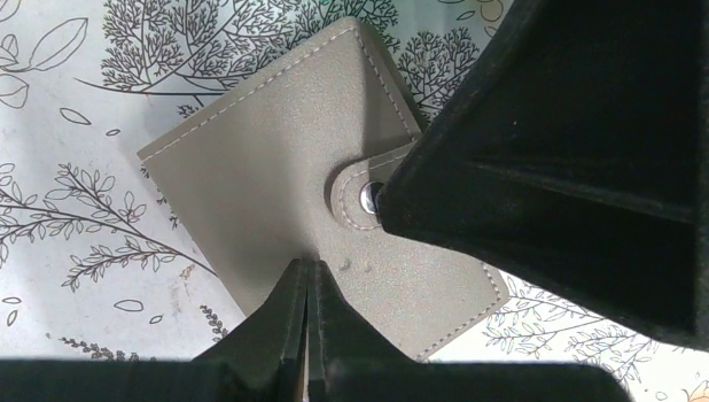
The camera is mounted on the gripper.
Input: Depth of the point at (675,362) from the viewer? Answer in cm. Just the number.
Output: 20.9
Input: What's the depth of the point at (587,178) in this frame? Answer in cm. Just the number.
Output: 9.0
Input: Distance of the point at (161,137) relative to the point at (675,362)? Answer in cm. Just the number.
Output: 21.6
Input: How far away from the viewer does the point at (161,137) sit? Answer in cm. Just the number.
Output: 13.2
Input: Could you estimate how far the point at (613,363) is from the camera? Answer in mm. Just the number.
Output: 201
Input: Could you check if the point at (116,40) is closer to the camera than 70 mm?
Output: No.
